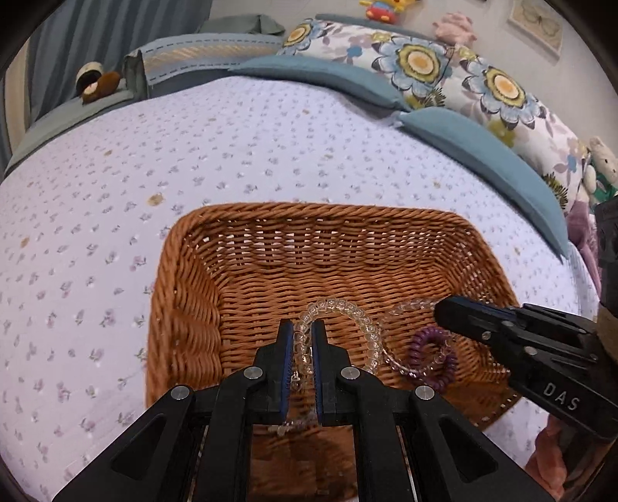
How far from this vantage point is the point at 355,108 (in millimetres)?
550

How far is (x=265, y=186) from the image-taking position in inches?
11.15

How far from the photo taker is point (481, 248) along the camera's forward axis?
0.196 m

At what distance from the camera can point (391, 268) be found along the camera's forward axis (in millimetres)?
223

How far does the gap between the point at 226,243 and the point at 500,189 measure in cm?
66.8

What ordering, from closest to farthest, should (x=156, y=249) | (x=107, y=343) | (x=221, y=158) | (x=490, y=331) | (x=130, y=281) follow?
(x=490, y=331)
(x=107, y=343)
(x=130, y=281)
(x=156, y=249)
(x=221, y=158)

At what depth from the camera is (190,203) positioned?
9.55 inches

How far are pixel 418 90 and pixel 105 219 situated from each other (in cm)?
91.8

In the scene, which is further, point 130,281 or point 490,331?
point 130,281

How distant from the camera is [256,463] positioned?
0.331ft

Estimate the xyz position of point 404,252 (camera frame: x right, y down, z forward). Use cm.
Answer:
(9.8, -1.1, 21.8)

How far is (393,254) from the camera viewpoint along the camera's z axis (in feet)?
0.705

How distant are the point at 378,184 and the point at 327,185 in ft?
0.363

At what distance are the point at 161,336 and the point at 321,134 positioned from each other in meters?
0.478

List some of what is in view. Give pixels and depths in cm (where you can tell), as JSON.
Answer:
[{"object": "clear bead bracelet", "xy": [359, 321]}, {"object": "thinner clear bead strand", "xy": [401, 367]}, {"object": "basket", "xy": [184, 271], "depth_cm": 13.9}]

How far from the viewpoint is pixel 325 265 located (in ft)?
0.673

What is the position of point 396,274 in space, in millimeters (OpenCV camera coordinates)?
(91, 10, 222)

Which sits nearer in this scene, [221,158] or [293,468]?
[293,468]
